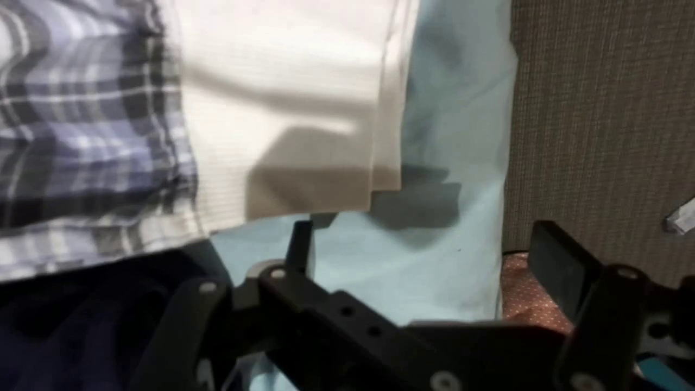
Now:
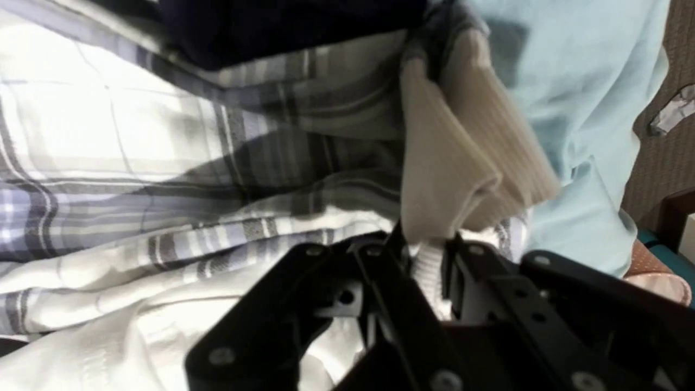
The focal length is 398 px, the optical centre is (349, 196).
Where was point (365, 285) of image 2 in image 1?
on the gripper
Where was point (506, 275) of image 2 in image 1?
on the gripper
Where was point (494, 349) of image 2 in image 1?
on the gripper
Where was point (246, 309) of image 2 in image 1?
on the gripper
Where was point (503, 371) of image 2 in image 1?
on the gripper
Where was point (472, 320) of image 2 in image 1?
on the gripper
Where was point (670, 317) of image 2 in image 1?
on the gripper
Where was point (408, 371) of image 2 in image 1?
on the gripper
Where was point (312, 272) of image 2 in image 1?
on the gripper
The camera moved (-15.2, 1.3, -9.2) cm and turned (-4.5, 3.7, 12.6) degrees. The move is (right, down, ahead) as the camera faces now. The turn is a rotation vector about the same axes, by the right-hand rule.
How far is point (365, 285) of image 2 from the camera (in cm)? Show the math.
Same point in image 1: it moves with the camera, so can't triangulate
Depth: about 11.4 cm
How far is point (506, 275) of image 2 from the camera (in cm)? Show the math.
Same point in image 1: it moves with the camera, so can't triangulate
Depth: about 11.0 cm
